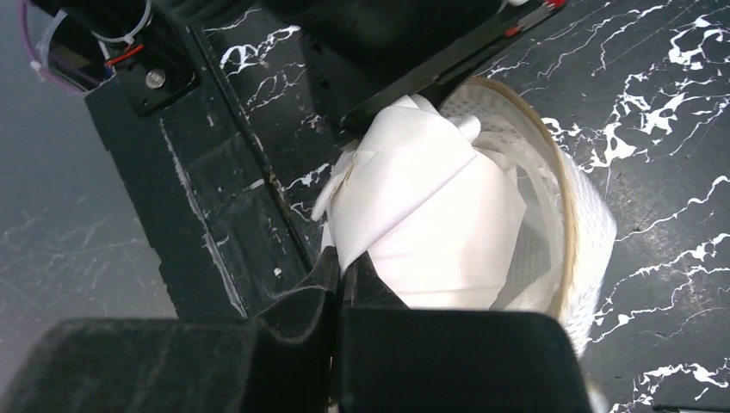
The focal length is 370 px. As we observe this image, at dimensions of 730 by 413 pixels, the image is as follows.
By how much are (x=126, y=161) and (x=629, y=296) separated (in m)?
0.428

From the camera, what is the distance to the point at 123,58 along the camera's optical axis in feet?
1.142

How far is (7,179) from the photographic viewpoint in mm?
363

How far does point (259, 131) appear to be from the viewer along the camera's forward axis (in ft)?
1.061

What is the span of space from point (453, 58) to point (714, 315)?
26.9 cm

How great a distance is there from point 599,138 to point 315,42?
229mm

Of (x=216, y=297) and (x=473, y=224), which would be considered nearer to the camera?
(x=473, y=224)

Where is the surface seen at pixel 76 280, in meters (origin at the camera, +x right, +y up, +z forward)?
(-0.263, -0.063, 0.335)

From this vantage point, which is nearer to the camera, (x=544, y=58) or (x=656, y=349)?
(x=656, y=349)

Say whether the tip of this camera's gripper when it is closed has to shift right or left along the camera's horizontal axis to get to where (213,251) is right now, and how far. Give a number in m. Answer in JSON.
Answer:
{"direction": "left", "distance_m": 0.122}

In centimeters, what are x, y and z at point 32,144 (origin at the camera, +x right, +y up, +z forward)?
(-32.8, 6.5, 36.3)

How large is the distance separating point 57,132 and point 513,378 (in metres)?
0.464

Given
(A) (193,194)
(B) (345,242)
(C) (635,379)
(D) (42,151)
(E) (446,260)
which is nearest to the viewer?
(B) (345,242)

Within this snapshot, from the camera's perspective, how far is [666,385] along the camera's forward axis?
249 millimetres

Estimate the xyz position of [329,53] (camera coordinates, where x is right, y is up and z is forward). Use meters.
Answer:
(-0.015, 0.063, 0.151)

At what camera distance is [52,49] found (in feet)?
1.226

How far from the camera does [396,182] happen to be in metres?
0.131

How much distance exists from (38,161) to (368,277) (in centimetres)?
41.4

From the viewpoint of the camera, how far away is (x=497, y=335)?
3.2 centimetres

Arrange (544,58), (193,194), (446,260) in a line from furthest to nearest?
1. (193,194)
2. (544,58)
3. (446,260)

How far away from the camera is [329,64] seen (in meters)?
0.150

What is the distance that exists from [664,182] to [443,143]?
227mm

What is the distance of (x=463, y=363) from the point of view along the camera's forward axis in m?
0.031

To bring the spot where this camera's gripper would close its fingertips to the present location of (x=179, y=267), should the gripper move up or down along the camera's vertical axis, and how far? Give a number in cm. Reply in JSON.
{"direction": "down", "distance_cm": 3.1}

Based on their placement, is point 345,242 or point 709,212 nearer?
point 345,242

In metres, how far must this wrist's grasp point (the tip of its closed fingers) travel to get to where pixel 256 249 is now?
0.184

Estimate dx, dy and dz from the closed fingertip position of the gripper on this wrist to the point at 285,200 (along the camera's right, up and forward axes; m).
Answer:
(-0.060, 0.026, 0.164)
